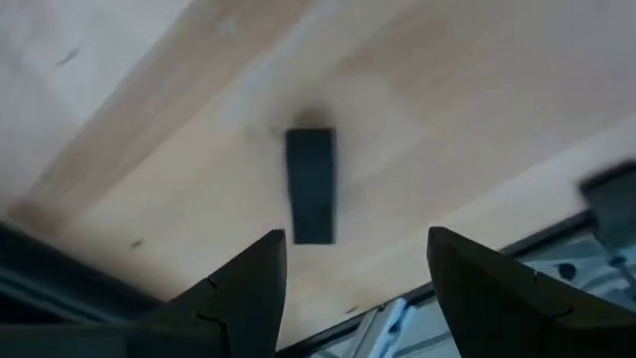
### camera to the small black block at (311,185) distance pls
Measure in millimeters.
161 millimeters

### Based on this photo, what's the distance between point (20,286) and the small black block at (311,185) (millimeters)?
162 millimeters

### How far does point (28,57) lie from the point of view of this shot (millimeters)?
132 millimeters

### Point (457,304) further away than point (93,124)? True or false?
false

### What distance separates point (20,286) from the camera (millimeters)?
191 millimeters

